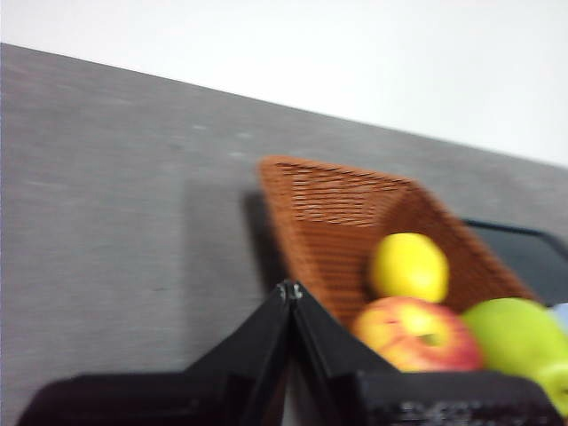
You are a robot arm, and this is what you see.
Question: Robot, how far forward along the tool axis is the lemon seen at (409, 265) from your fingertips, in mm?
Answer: The lemon seen at (409, 265) is 158 mm ahead.

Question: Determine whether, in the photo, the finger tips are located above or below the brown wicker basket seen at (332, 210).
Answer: The finger tips appear below the brown wicker basket seen at (332, 210) in the photo.

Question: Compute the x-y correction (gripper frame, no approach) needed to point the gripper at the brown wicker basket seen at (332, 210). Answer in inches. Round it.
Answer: Move 2 in to the right and 3 in down.

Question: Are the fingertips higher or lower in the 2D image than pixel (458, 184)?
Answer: The fingertips are lower in the 2D image.

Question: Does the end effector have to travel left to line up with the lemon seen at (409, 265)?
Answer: No

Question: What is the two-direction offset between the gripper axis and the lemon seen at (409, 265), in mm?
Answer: To line the gripper up with the lemon seen at (409, 265) in its own frame, it should move 90 mm to the right and 73 mm down.

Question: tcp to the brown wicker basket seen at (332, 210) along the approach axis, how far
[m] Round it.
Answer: 0.29 m ahead.

